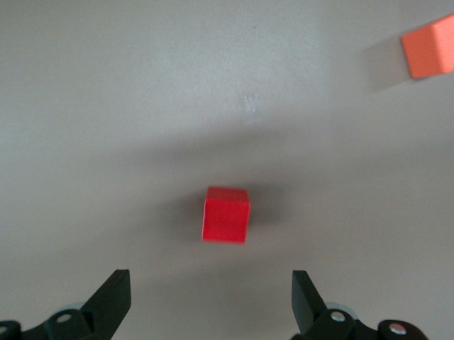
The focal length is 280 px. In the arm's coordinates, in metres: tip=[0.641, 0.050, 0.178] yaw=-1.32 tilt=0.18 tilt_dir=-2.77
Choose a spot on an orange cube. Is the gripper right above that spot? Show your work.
Orange cube: at (428, 45)
Going straight down, the gripper lands at: (216, 196)
Error right in the picture ≈ 0.216 m
Error up in the picture ≈ 0.152 m
Picture right, in the arm's axes = (cos(yaw), sin(yaw)) = (cos(-1.32), sin(-1.32)) = (0.248, -0.969)
Picture up, in the arm's axes = (-sin(yaw), cos(yaw)) = (0.969, 0.248)
Move = error right * picture right + error up * picture up = 0.216 * (0.248, -0.969) + 0.152 * (0.969, 0.248) = (0.201, -0.172) m
Goal = tip + move = (0.641, 0.050) + (0.201, -0.172) = (0.842, -0.122) m
Length of the move = sqrt(0.201^2 + (-0.172)^2) = 0.265 m
Lined up (within 0.02 m)? 0.265 >= 0.02, so no
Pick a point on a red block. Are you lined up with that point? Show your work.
Red block: at (228, 205)
Going straight down, the gripper lands at: (216, 196)
Error right in the picture ≈ 0.011 m
Error up in the picture ≈ -0.008 m
Picture right, in the arm's axes = (cos(yaw), sin(yaw)) = (cos(-1.32), sin(-1.32)) = (0.248, -0.969)
Picture up, in the arm's axes = (-sin(yaw), cos(yaw)) = (0.969, 0.248)
Move = error right * picture right + error up * picture up = 0.011 * (0.248, -0.969) + (-0.008) * (0.969, 0.248) = (-0.005, -0.013) m
Goal = tip + move = (0.641, 0.050) + (-0.005, -0.013) = (0.636, 0.037) m
Length of the move = sqrt((-0.005)^2 + (-0.013)^2) = 0.014 m
Lined up (within 0.02 m)? 0.014 < 0.02, so yes
